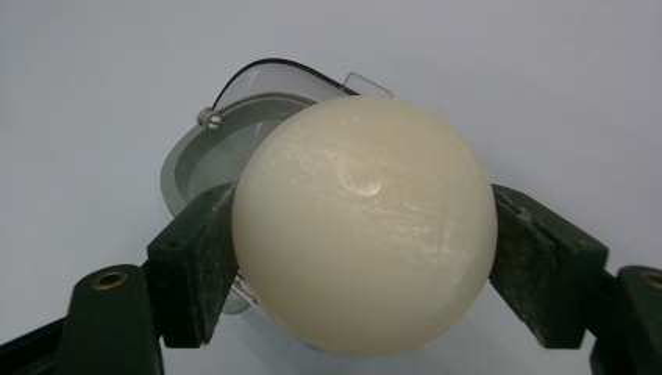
Q: Identify the one closer to the camera: the surface at <570, 297> or the surface at <32, 280>.
A: The surface at <570, 297>, it seems.
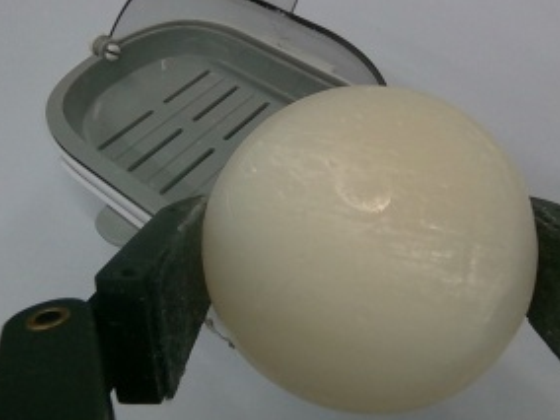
Q: Identify the one closer to the camera: the surface at <355, 217> or the surface at <162, 172>.
A: The surface at <355, 217>, it seems.
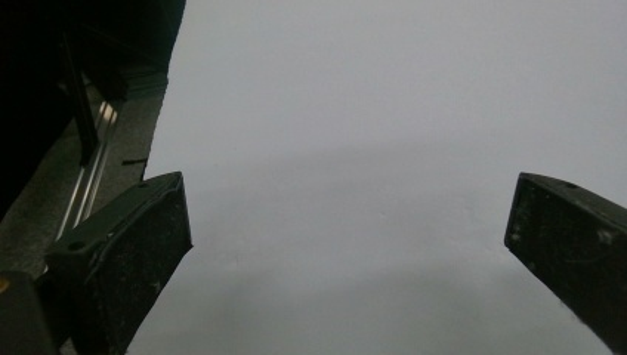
Q: Identify the one closer to the camera: the surface at <83, 284> or the surface at <107, 148>.
A: The surface at <83, 284>, it seems.
